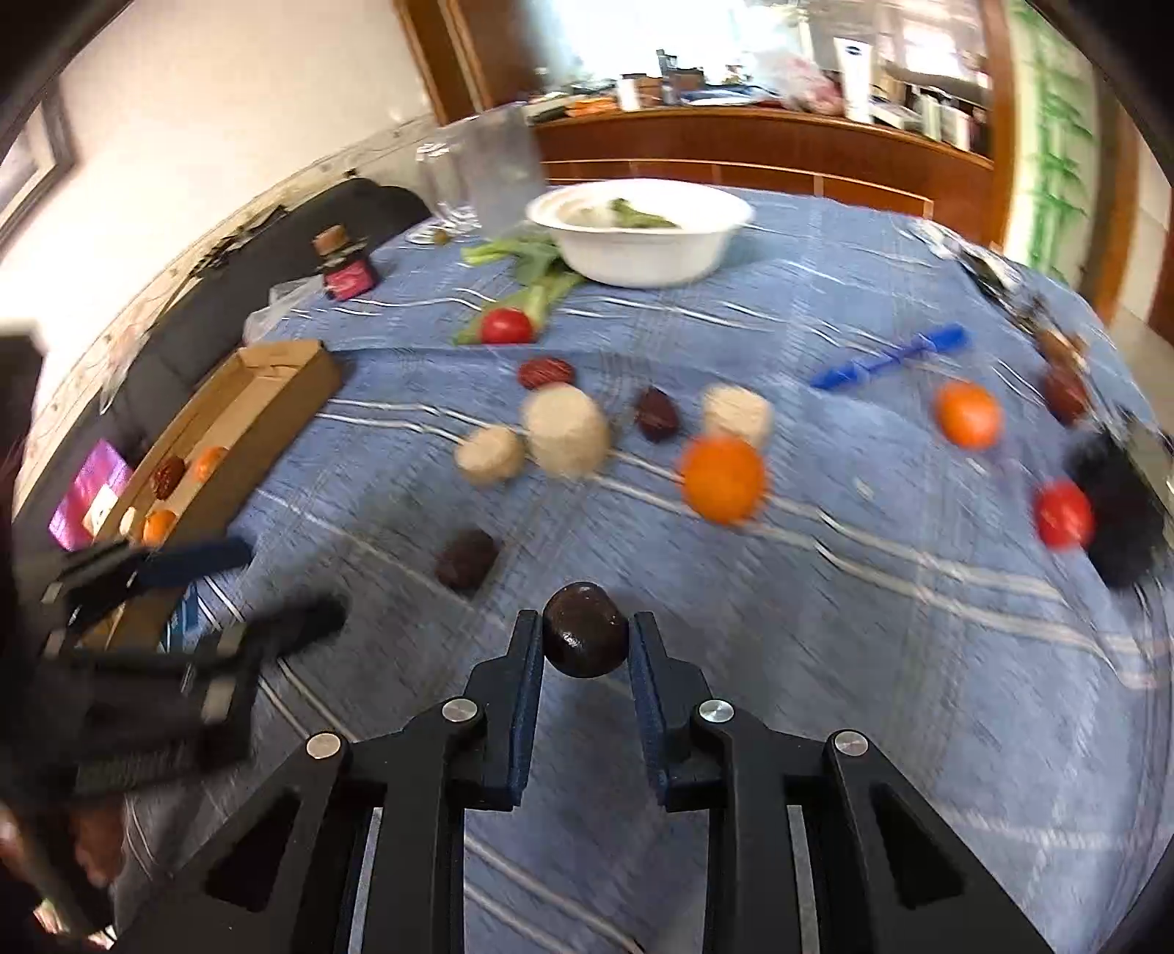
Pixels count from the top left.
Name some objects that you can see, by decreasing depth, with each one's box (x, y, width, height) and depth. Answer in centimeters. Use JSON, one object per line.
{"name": "small dark glass bottle", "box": [313, 225, 66, 76], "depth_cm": 39.9}
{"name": "cardboard box", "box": [85, 341, 256, 306], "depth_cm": 33.0}
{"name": "clear plastic pitcher", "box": [417, 103, 130, 135], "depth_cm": 31.7}
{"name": "green leafy vegetable", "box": [453, 235, 130, 110], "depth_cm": 30.3}
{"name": "green leafy vegetable", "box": [609, 198, 71, 31], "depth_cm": 28.9}
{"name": "white plastic bowl", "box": [527, 179, 227, 109], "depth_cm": 26.6}
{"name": "red cherry tomato", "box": [481, 308, 52, 37], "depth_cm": 24.6}
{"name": "orange fruit", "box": [193, 446, 34, 38], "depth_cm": 24.5}
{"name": "blue marker", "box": [810, 324, 159, 66], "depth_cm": 18.7}
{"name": "beige round ball", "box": [522, 384, 88, 95], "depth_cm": 16.9}
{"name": "orange fruit", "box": [679, 434, 89, 91], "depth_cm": 14.7}

